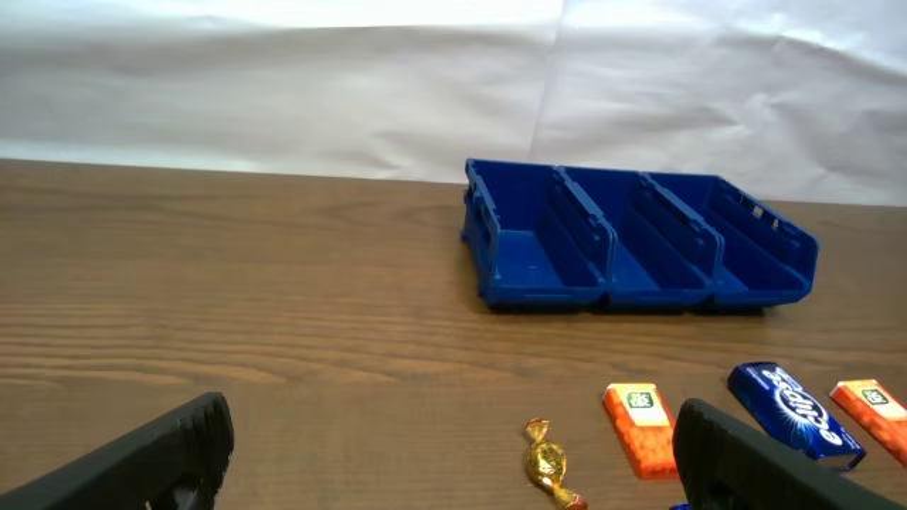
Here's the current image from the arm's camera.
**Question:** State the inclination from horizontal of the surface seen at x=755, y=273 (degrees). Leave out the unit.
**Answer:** 85

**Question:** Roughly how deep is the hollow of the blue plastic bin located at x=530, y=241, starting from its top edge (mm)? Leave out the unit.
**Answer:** 79

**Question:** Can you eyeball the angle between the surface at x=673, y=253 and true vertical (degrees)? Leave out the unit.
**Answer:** 4

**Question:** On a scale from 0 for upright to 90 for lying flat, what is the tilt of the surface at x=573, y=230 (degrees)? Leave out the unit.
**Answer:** 1

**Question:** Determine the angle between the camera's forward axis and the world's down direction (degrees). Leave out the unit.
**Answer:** 58

